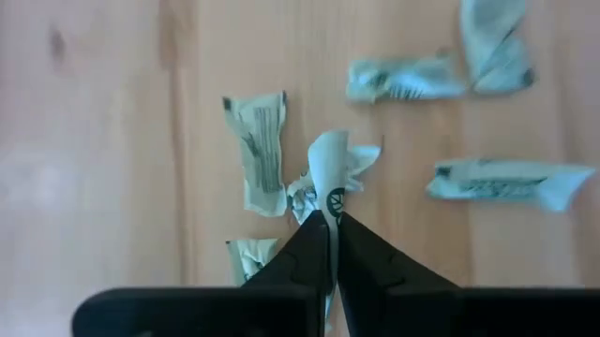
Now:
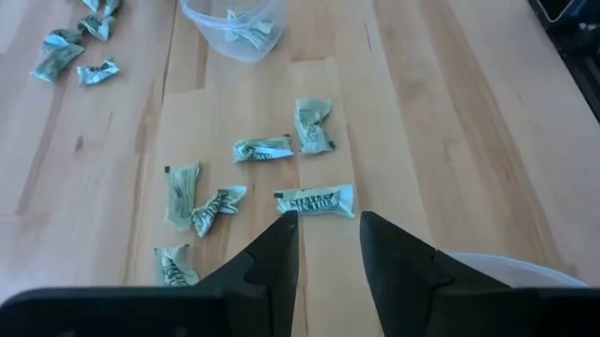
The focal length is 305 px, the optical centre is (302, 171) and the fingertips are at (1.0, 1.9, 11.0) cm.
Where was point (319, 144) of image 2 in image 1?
[510, 76]
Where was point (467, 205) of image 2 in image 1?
out of view
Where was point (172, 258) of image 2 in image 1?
[259, 262]
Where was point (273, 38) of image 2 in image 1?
out of view
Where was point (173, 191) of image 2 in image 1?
[244, 144]
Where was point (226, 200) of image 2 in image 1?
[345, 171]
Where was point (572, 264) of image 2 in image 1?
out of view
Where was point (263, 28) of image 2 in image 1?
out of view
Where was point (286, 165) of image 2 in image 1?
[439, 107]
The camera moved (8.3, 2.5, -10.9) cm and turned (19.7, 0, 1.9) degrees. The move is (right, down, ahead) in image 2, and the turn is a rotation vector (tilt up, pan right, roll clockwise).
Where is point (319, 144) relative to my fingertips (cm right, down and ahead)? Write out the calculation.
In image 1: (510, 76)
Lens distortion: small
With the camera's turn undone = (510, 76) rotated by (-19.7, 0, -1.9) degrees = (499, 177)
Parallax in x = 499 - 319 = 180 px
Pixels from centre = 499 - 302 = 197 px
Depth = (focal length · move right - pixels from centre · move ahead) / parallax = (305 · 8.3 - 197 · (-10.9)) / 180 = (2531.5 - (-2147.3)) / 180 = 4678.8 / 180 = 26.0 cm
Right of the camera = (x - centre x) · depth / focal length = (319 - 302) · 26.0 / 305 = 1.4 cm
Down from the camera = (y - centre y) · depth / focal length = (144 - 171) · 26.0 / 305 = -2.3 cm
From the fingertips = (right, down, depth) - fingertips = (1.4, -2.3, 26.0) - (1.0, 1.9, 11.0) = (0.4, -4.2, 15.0) cm
Between the fingers? no
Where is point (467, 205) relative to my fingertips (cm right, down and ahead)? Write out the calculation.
In image 1: out of view, so can't triangulate
Depth by eye ≈ 23.8 cm
Right of the camera = (x - centre x) · depth / focal length = (467 - 302) · 23.8 / 305 = 12.9 cm
Down from the camera = (y - centre y) · depth / focal length = (205 - 171) · 23.8 / 305 = 2.7 cm
From the fingertips = (right, down, depth) - fingertips = (12.9, 2.7, 23.8) - (1.0, 1.9, 11.0) = (11.9, 0.8, 12.8) cm
Between the fingers? no
